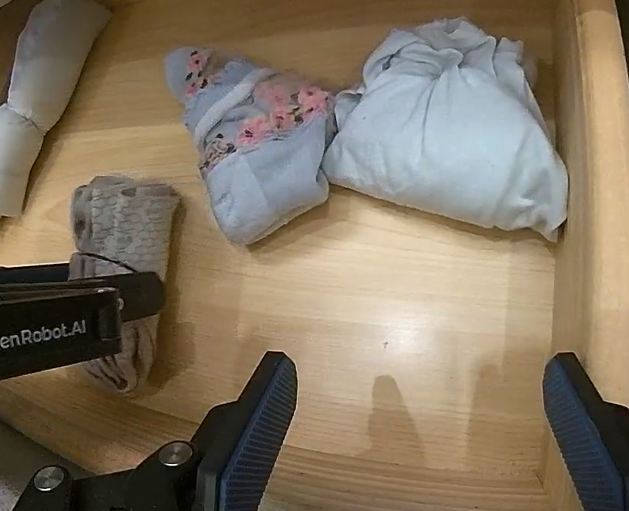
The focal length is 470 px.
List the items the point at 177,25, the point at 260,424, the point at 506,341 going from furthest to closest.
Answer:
the point at 177,25, the point at 506,341, the point at 260,424

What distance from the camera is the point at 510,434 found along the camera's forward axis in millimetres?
169

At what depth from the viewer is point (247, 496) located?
79mm

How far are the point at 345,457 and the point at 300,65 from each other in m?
0.198

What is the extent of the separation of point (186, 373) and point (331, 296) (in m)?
0.086

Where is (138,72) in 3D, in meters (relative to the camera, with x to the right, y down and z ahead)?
(-0.126, -0.123, 0.289)

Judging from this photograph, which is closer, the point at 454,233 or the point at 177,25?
the point at 454,233

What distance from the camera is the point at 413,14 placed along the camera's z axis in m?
0.224

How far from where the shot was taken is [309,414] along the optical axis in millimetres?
201

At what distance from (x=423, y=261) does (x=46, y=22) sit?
1.063 feet

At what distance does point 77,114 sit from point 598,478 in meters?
0.363

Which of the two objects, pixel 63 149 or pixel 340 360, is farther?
pixel 63 149

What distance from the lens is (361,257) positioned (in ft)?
0.678

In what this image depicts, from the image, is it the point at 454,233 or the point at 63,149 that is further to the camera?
the point at 63,149

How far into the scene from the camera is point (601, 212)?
11.3cm

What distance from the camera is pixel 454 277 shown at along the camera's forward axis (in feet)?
0.626

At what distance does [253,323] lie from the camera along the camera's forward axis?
0.219 metres

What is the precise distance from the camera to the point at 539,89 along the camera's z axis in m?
0.192

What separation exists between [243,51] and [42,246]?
0.616 feet

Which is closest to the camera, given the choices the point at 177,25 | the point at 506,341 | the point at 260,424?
the point at 260,424

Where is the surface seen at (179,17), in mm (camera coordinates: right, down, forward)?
(-103, -164, 290)

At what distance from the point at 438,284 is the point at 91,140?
0.247 metres

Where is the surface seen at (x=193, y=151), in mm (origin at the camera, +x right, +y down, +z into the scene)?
(-69, -57, 251)
